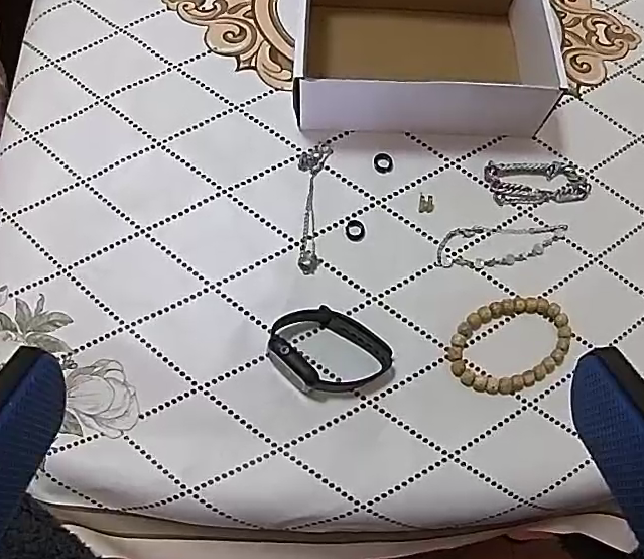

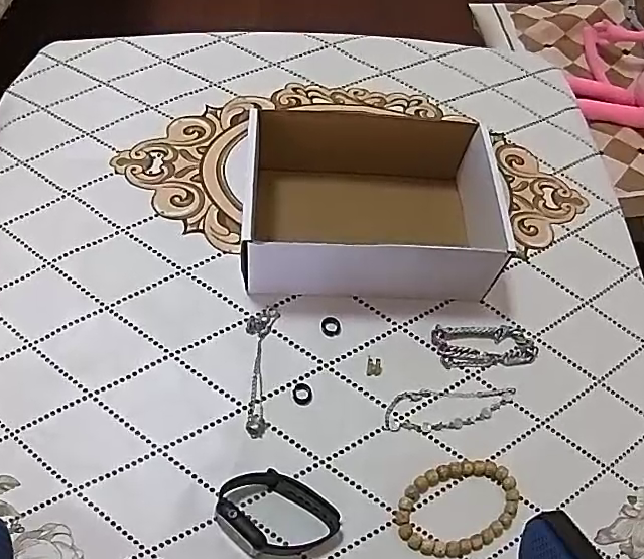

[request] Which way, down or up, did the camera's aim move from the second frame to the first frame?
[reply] Down.
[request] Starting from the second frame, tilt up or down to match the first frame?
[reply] Down.
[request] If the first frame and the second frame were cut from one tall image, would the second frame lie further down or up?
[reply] Up.
